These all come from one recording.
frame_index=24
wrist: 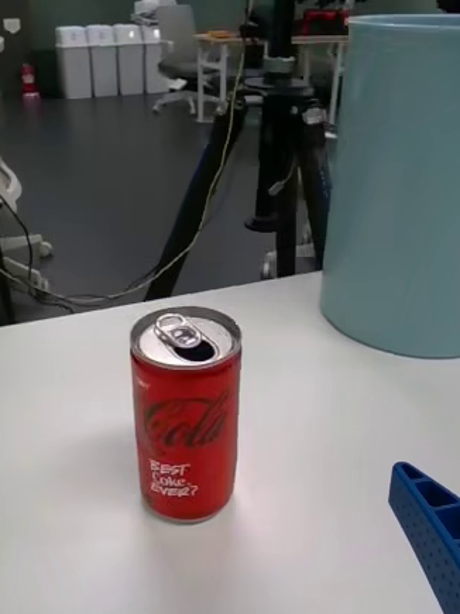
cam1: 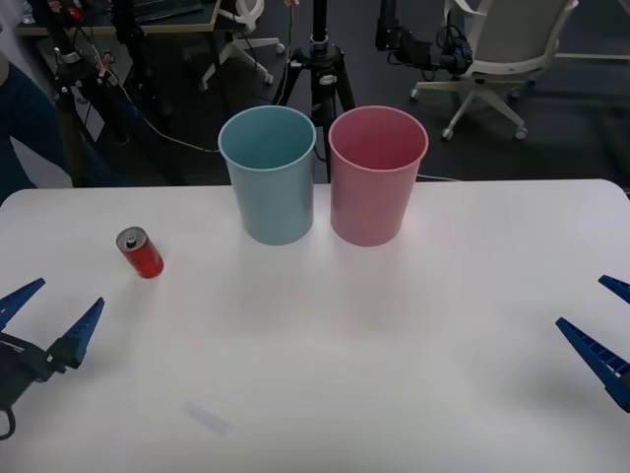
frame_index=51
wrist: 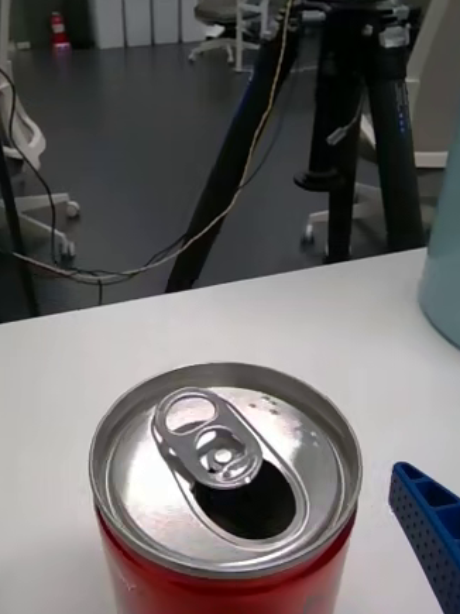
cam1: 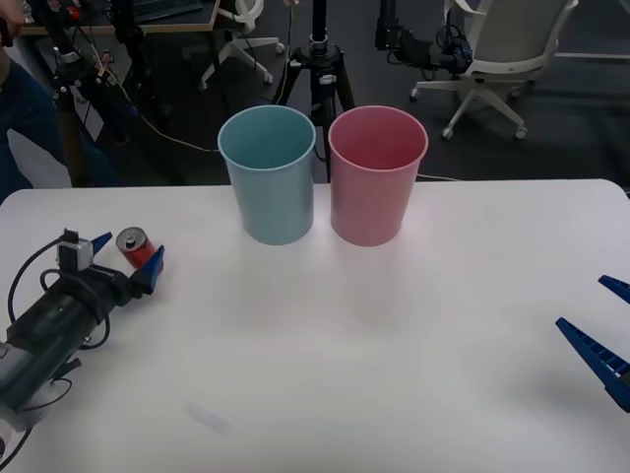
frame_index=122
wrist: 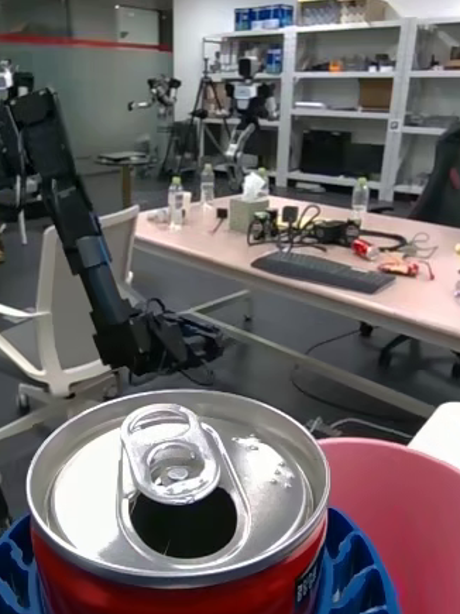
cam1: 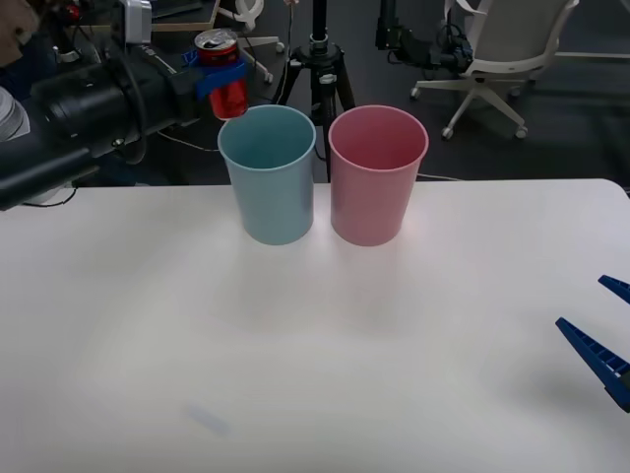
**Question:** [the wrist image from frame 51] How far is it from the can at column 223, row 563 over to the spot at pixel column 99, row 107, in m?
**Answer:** 4.09 metres

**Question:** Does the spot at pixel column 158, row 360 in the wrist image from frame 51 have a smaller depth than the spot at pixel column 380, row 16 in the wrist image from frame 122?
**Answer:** yes

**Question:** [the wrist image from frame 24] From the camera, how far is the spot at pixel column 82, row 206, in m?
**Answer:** 3.06 metres

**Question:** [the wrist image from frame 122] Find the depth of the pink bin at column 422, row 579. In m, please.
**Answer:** 0.40 metres

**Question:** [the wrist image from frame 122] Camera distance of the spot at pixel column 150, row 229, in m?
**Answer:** 2.36 metres

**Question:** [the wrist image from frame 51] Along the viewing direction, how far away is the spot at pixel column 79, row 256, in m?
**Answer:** 2.04 metres

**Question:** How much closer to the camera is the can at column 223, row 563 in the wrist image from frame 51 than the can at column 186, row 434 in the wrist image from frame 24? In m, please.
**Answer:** 0.16 metres

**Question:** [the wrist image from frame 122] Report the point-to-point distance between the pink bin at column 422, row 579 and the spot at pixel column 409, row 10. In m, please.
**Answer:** 7.32 metres

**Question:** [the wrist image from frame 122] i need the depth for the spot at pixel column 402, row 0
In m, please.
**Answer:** 6.53 metres

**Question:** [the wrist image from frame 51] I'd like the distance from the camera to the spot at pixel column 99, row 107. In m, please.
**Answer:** 3.82 metres

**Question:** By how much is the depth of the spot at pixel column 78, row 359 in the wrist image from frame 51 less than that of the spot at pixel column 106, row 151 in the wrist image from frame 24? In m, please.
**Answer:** 3.79 metres

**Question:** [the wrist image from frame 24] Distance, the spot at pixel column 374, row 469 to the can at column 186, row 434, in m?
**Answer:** 0.13 metres

